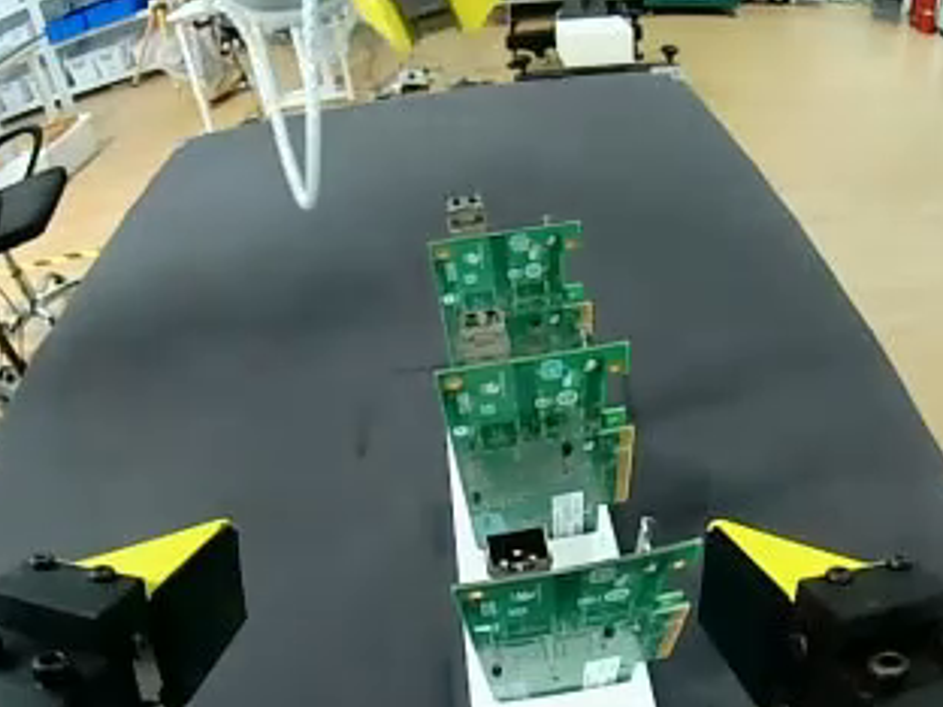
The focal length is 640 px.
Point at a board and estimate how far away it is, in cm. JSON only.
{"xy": [539, 427], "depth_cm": 23.2}
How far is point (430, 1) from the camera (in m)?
0.15
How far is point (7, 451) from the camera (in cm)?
39.1
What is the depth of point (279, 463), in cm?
36.8
